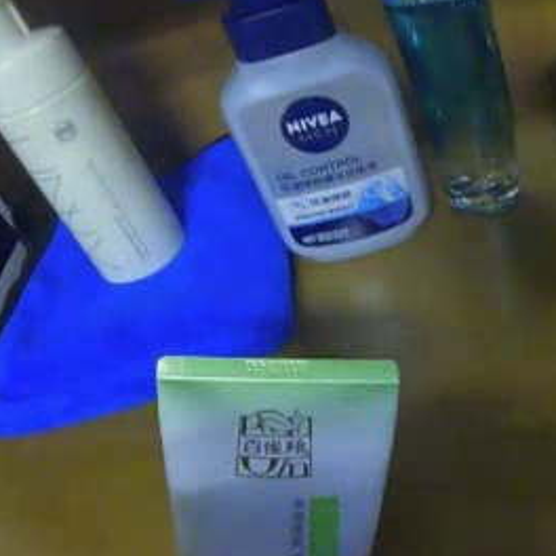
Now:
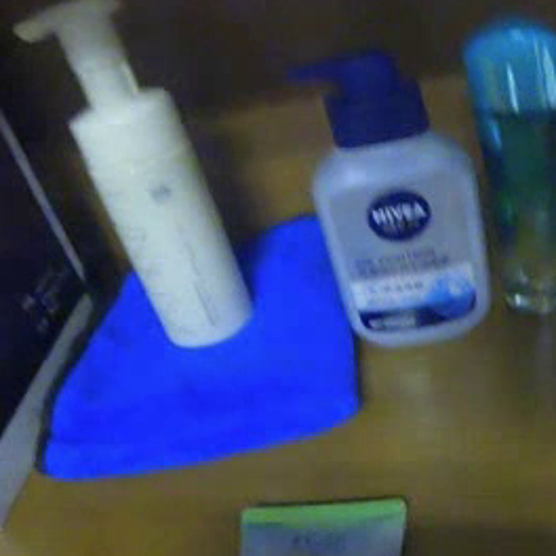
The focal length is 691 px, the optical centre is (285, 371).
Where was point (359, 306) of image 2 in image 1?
[288, 222]
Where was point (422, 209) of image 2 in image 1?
[338, 115]
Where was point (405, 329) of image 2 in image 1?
[342, 241]
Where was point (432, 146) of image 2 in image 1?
[343, 50]
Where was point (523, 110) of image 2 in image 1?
[433, 2]
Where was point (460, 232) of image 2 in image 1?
[384, 136]
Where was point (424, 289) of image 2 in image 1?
[354, 198]
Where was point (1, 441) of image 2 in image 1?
out of view
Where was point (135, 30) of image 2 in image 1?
out of view
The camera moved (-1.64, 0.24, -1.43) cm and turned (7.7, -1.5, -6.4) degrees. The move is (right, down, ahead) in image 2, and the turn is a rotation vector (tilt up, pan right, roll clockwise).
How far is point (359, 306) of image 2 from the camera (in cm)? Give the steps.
In image 1: (288, 222)
Lens distortion: too large to triangulate
Depth by eye ≈ 28.0 cm
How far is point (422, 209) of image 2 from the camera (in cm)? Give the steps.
In image 1: (338, 115)
Lens distortion: too large to triangulate
Depth by eye ≈ 24.1 cm
